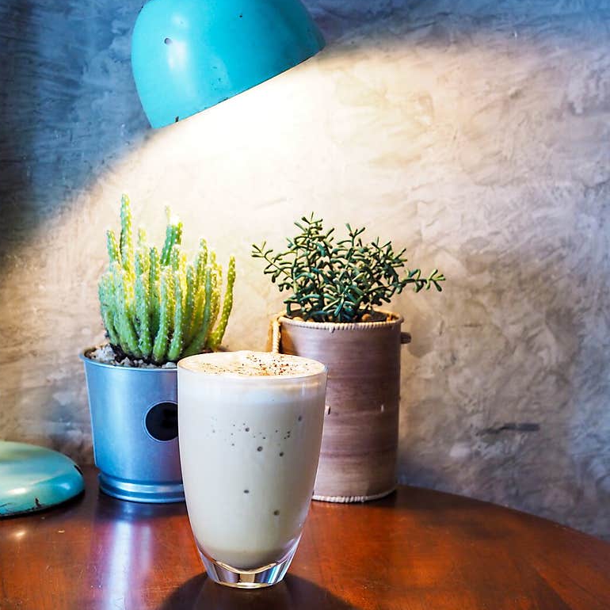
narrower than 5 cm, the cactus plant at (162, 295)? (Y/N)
N.

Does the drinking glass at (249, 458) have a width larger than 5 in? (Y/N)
N.

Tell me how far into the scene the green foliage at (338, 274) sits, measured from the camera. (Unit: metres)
0.935 m.

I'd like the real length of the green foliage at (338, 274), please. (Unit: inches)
4.9 in.

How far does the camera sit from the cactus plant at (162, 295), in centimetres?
90.2 cm.

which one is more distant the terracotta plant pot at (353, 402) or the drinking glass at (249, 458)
The terracotta plant pot.

